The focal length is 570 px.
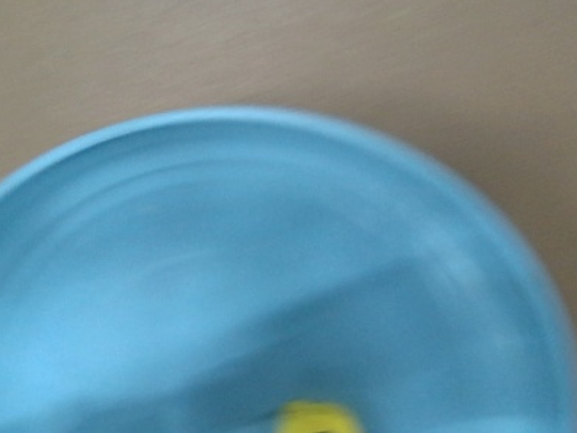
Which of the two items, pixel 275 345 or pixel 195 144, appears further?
pixel 275 345

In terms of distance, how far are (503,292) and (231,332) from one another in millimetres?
78

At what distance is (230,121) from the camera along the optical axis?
140 millimetres

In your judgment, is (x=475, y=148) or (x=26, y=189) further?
(x=475, y=148)

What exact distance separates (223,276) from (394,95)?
0.072m

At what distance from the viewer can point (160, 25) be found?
0.516 feet

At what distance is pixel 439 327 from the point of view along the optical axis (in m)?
0.167

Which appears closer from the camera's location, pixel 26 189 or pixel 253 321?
pixel 26 189

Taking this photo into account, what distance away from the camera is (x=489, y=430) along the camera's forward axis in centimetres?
17.1

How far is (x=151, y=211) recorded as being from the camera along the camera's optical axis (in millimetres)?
155

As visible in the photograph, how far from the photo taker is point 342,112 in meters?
0.165

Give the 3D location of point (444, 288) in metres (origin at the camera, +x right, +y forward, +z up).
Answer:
(0.044, 0.163, -0.021)

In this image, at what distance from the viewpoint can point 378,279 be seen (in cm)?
16.5

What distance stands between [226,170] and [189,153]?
0.43 inches

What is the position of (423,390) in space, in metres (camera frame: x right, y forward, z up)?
(0.041, 0.171, -0.053)

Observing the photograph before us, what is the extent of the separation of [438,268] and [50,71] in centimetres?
12.2

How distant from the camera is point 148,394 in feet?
0.540

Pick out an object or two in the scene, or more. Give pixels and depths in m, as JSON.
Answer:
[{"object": "blue plate", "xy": [220, 233], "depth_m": 0.160}]
